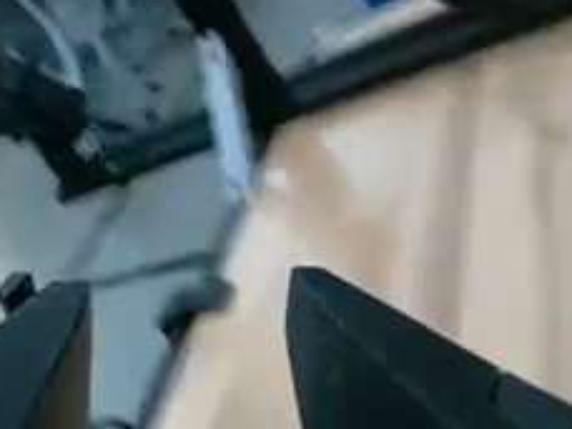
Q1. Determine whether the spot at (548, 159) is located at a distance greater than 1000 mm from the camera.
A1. No.

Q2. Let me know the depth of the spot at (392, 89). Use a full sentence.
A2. Measured from the camera, the spot at (392, 89) is 719 mm away.

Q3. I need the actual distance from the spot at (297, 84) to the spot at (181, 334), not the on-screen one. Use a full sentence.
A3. Measured in 3D, the distance from the spot at (297, 84) to the spot at (181, 334) is 293 mm.

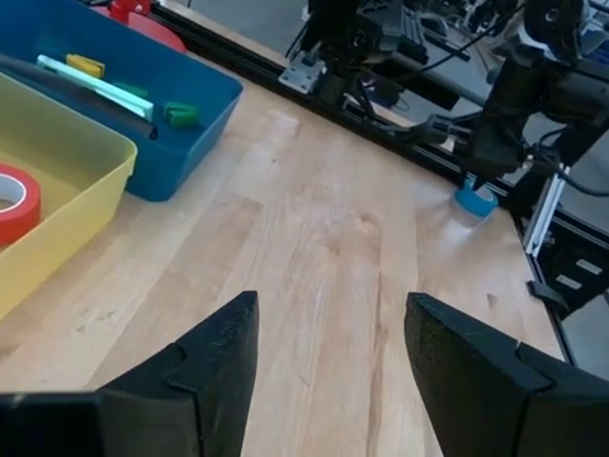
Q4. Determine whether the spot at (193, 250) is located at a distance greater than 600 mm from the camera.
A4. No.

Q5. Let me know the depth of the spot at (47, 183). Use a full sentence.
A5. Measured from the camera, the spot at (47, 183) is 334 mm away.

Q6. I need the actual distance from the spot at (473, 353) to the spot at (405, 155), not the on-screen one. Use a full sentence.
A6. Measured in 3D, the distance from the spot at (473, 353) to the spot at (405, 155) is 634 mm.

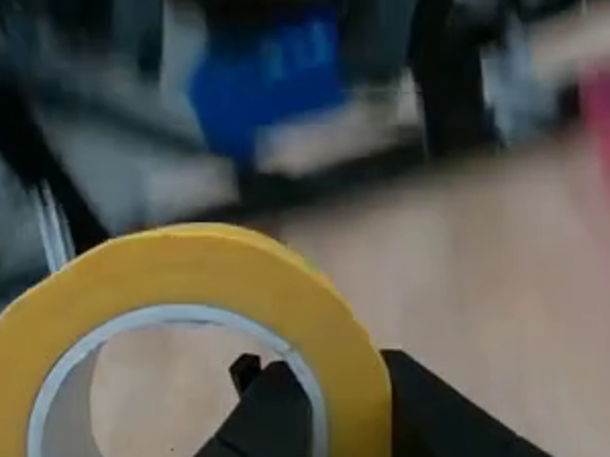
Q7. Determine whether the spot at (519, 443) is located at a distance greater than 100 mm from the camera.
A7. No.

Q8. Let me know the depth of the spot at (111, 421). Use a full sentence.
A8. Measured from the camera, the spot at (111, 421) is 496 mm away.

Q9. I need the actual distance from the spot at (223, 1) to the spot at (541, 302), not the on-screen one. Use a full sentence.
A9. Measured in 3D, the distance from the spot at (223, 1) to the spot at (541, 302) is 304 mm.

